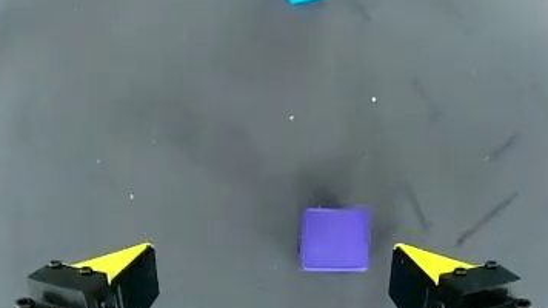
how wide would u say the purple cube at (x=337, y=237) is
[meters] 0.032 m.
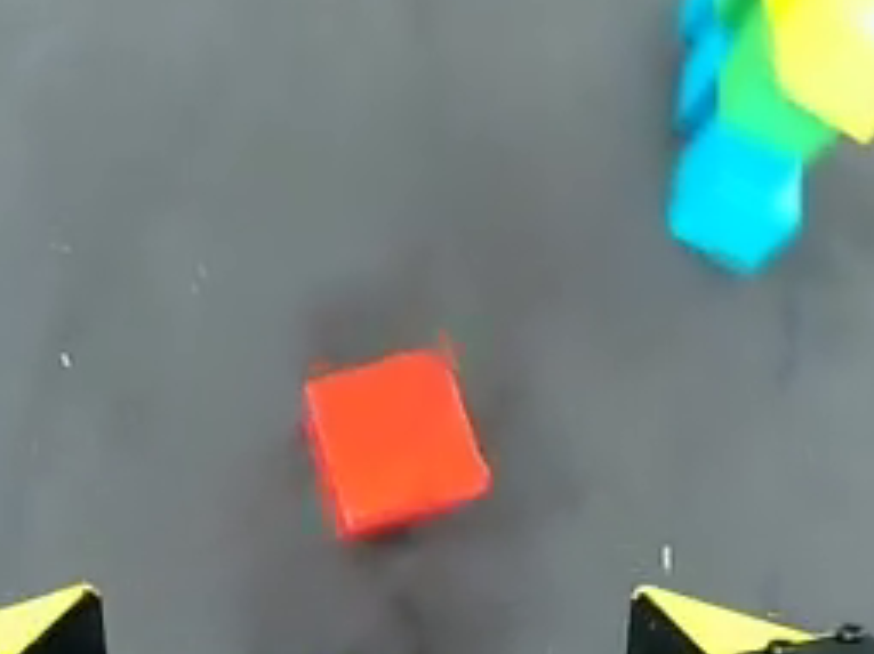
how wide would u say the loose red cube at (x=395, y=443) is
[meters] 0.032 m.
